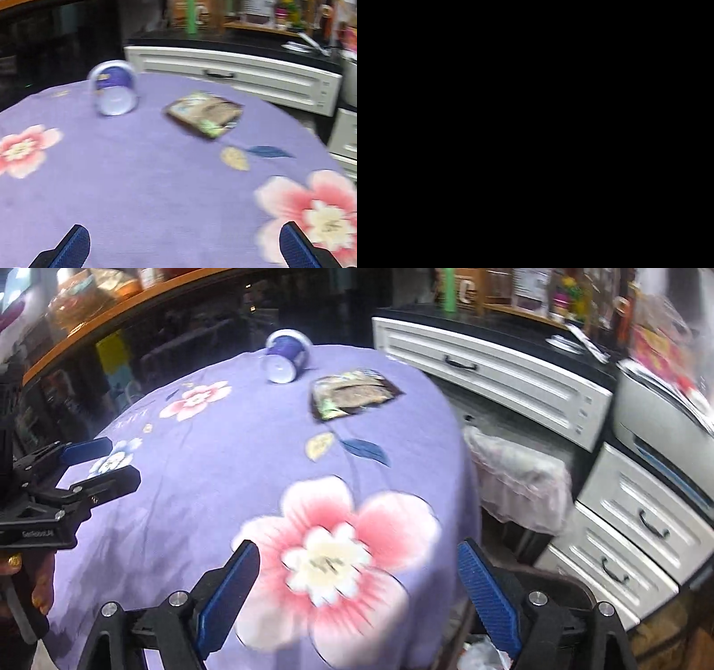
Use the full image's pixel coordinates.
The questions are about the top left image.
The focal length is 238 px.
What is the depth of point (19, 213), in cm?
22.7
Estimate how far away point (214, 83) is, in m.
0.486
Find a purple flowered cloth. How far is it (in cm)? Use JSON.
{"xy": [146, 189], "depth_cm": 25.8}
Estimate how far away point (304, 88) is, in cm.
64.8
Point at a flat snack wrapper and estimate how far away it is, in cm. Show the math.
Location: (205, 113)
Endpoints: (179, 99), (234, 126)
Apparent size = √((234 − 179)² + (126 − 99)²) = 61 px
True size ≈ 9.8 cm
Depth = focal length × true size / apparent size = 238 × 9.8 / 61 = 38.2 cm
